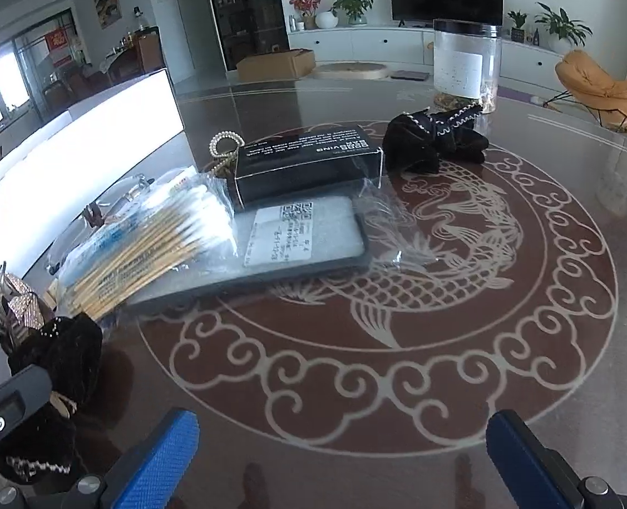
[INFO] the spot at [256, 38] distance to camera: 2963 mm
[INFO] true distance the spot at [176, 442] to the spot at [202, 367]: 78 mm
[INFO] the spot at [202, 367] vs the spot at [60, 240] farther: The spot at [60, 240]
